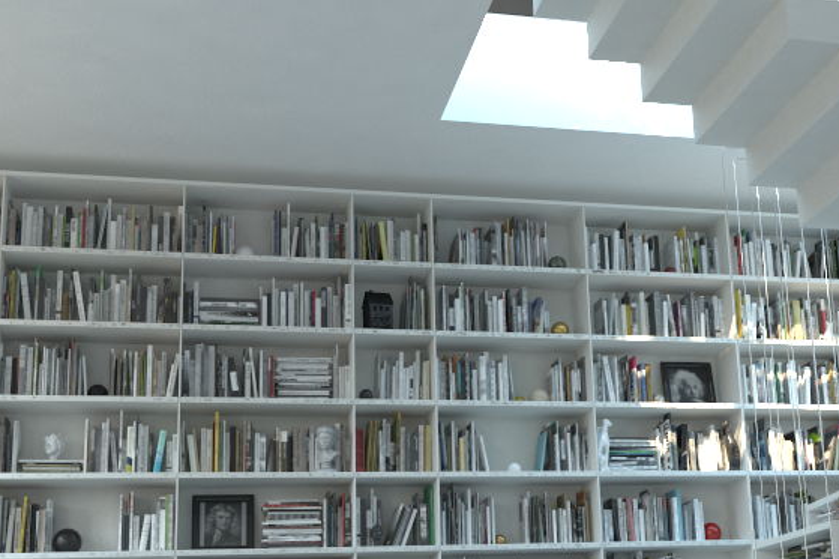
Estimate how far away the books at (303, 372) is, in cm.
683.7
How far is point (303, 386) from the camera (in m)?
6.82
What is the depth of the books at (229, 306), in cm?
681.5
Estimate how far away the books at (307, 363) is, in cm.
684.1
